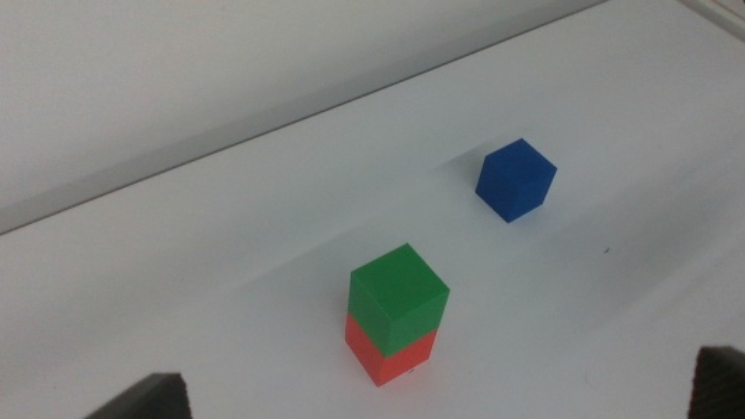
- Which way should the wrist shift in the image, right or left, to go from hovering above the blue cube seen at 517,170 to hovering above the green cube seen at 399,292?
- left
- From which side should air be blown at the blue cube seen at 517,170 to move it toward the photo's middle, left or right?
- right
